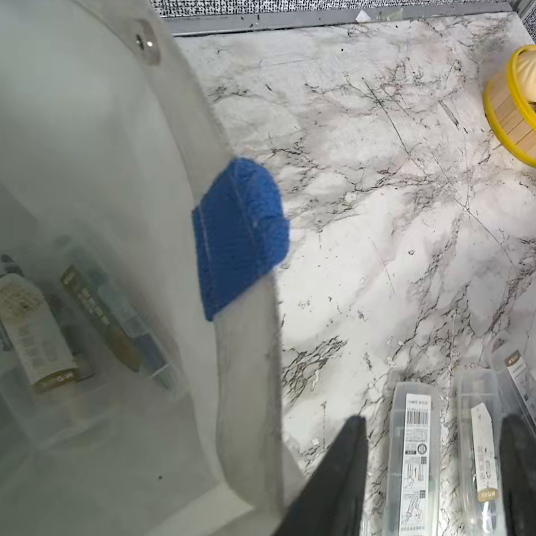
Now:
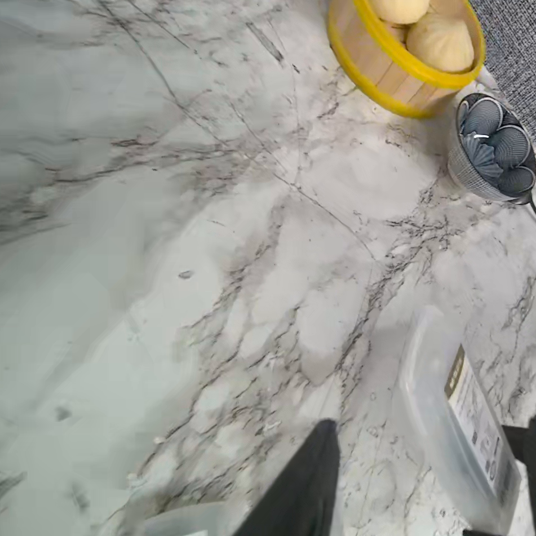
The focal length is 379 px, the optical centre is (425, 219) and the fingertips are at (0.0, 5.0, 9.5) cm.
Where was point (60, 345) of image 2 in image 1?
[359, 278]
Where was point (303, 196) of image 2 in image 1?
[470, 214]
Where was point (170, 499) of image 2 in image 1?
[406, 377]
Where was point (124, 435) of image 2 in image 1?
[386, 335]
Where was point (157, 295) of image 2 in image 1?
[398, 261]
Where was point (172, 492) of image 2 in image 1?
[407, 374]
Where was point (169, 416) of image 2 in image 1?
[405, 331]
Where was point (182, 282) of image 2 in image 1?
[409, 256]
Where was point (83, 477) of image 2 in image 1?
[370, 352]
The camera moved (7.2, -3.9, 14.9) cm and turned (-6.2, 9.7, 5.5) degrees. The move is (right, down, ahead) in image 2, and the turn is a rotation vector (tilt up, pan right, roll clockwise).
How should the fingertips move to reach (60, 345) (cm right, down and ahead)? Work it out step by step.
Same point in image 1: (359, 278)
Lens distortion: small
With the camera's turn undone = (359, 278) rotated by (6.2, -9.7, -5.5) degrees = (296, 248)
Shift in x = 296 - 60 = 236 px
Pixels from centre = 296 - 425 = -129 px
Depth = (focal length * move right - pixels from centre * move ahead) / shift = (379 * 7.2 - (-129) * 14.9) / 236 = (2728.8 - (-1922.1)) / 236 = 4650.9 / 236 = 19.7 cm
Right of the camera ~ -19.1 cm
Down from the camera ~ 6.1 cm
Offset = (right, down, depth) - fingertips = (-19.1, 6.1, 19.7) - (0.0, 5.0, 9.5) = (-19.1, 1.1, 10.2) cm
Between the fingers? no
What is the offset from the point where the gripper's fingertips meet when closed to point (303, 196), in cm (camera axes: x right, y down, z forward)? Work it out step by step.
Same point in image 1: (470, 214)
Lens distortion: small
With the camera's turn undone = (470, 214) rotated by (6.2, -9.7, -5.5) degrees = (403, 172)
Shift in x = 403 - 303 = 100 px
Pixels from centre = 403 - 425 = -22 px
Depth = (focal length * move right - pixels from centre * move ahead) / shift = (379 * 7.2 - (-22) * 14.9) / 100 = (2728.8 - (-327.8)) / 100 = 3056.6 / 100 = 30.6 cm
Right of the camera = (x - centre x) * depth / focal length = (303 - 425) * 30.6 / 379 = -9.9 cm
Down from the camera = (y - centre y) * depth / focal length = (196 - 219) * 30.6 / 379 = -1.9 cm
Offset = (right, down, depth) - fingertips = (-9.9, -1.9, 30.6) - (0.0, 5.0, 9.5) = (-9.9, -6.9, 21.1) cm
Between the fingers? no
